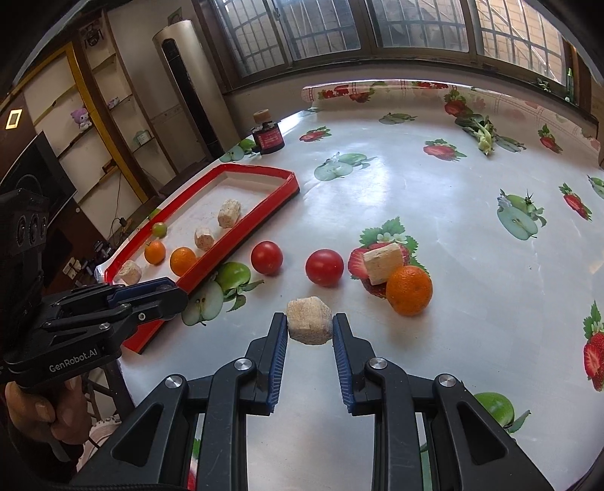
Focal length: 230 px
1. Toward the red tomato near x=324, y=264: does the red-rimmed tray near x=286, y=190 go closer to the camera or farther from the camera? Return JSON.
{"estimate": "closer"}
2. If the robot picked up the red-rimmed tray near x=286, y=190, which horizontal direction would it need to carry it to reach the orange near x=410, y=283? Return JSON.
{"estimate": "right"}
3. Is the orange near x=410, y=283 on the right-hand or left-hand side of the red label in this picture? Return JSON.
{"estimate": "right"}
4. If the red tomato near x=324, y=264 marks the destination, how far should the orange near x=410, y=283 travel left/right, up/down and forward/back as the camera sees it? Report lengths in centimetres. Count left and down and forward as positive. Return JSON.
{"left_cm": 5.8, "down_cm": -1.3, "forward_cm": 3.8}
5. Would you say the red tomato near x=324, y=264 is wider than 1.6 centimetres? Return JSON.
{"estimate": true}
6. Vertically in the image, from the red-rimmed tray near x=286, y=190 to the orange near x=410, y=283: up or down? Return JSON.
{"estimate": "down"}
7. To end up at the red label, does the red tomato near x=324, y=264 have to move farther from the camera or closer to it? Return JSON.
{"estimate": "farther"}
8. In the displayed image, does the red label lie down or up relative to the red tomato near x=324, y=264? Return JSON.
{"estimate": "up"}
